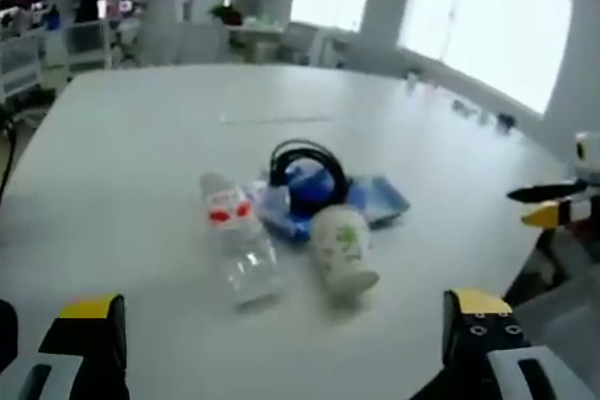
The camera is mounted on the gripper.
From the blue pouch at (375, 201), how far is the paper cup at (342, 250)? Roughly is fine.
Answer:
18 cm.
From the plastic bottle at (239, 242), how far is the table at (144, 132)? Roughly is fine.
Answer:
37 cm.
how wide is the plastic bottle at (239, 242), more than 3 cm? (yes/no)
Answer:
Yes.
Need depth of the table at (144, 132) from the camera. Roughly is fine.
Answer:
51 cm.
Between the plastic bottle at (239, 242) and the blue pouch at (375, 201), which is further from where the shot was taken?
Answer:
The blue pouch.
